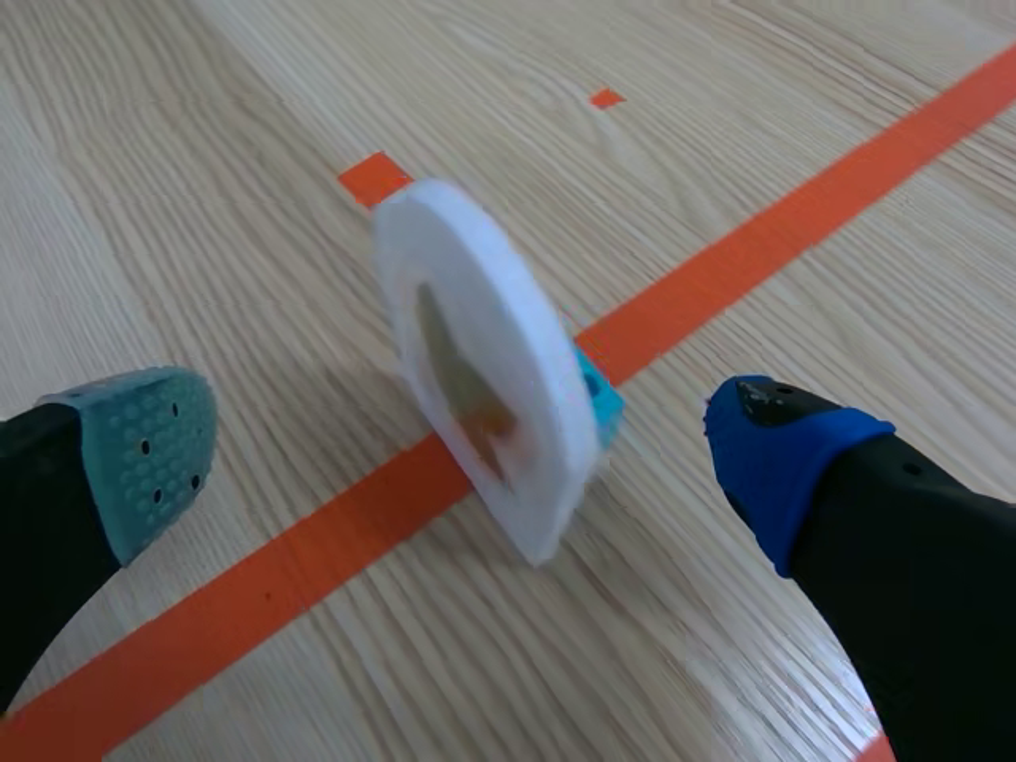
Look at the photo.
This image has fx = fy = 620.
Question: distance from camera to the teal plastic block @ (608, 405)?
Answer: The camera is 14.4 cm from the teal plastic block @ (608, 405).

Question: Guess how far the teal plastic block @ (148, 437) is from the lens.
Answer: Close to 9.3 cm.

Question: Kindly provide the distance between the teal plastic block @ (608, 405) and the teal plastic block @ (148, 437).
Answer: Roughly 9.2 cm.

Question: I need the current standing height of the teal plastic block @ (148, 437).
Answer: Its top is 7.5 cm up.

